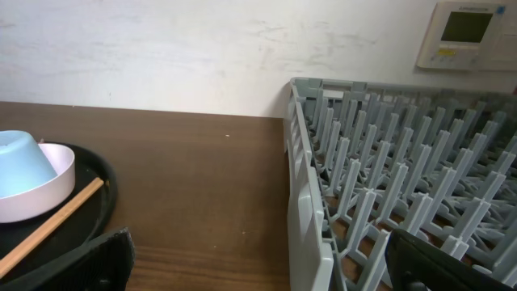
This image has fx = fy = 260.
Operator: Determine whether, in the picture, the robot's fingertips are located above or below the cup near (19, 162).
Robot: Below.
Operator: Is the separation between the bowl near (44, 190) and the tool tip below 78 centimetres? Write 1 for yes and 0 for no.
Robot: 1
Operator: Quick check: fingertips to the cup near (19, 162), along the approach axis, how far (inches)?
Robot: About 7.3 inches.
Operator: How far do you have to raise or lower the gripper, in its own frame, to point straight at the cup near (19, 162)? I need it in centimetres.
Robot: Down: 6.9 centimetres.
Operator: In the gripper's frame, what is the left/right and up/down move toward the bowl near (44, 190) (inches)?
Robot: Left: 9.8 inches, then down: 4.1 inches.
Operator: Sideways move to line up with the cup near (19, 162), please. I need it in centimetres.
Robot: Left: 27.0 centimetres.
